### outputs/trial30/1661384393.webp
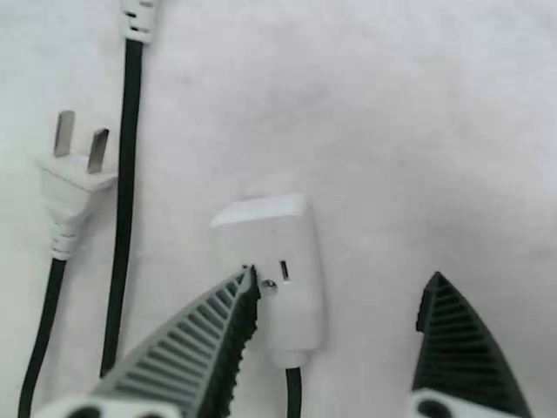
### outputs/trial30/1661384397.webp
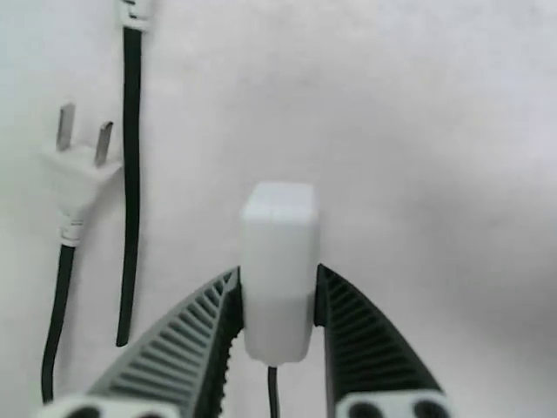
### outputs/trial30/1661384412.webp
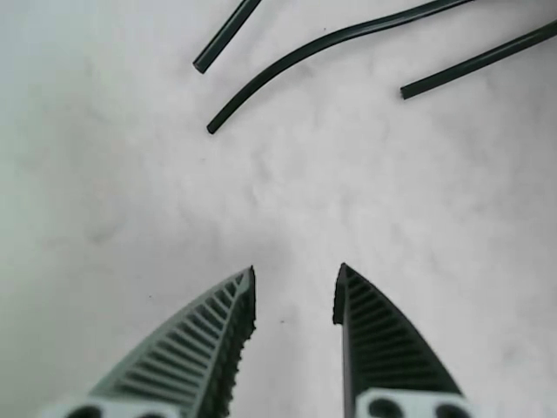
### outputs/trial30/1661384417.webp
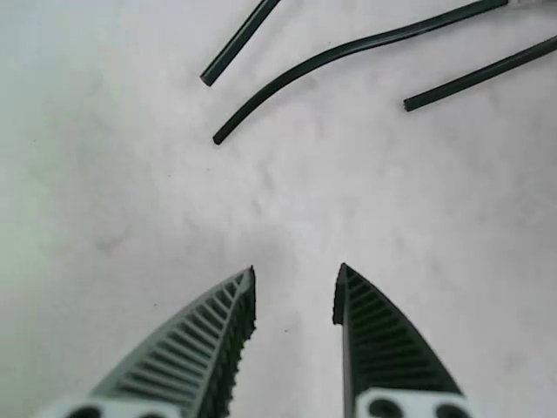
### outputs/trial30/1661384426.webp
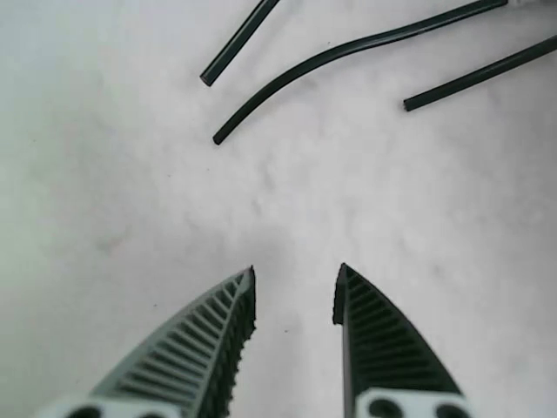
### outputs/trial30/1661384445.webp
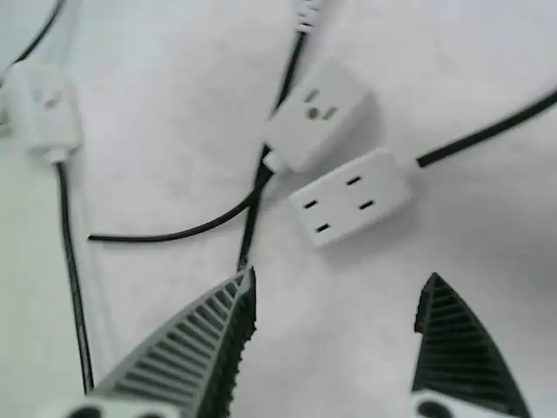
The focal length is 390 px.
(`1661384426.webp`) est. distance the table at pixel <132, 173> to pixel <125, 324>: 6.0 cm.
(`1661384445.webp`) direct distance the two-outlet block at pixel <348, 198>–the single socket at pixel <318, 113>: 3.9 cm.
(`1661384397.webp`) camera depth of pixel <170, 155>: 12.7 cm.
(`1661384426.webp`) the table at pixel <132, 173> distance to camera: 15.6 cm.
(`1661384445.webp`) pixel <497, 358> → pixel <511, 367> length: 10.1 cm.
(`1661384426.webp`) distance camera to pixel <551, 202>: 13.5 cm.
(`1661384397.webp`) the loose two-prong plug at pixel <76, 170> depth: 12.8 cm.
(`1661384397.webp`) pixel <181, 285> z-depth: 15.4 cm.
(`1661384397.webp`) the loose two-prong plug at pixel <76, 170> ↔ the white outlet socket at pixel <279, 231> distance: 7.1 cm.
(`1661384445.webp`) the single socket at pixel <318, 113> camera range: 17.0 cm.
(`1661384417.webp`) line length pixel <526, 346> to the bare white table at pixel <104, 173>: 16.7 cm.
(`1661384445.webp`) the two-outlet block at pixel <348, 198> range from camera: 16.8 cm.
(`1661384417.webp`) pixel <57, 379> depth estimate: 16.2 cm.
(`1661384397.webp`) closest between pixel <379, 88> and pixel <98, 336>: Pixel <379, 88>.
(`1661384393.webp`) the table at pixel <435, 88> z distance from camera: 11.3 cm.
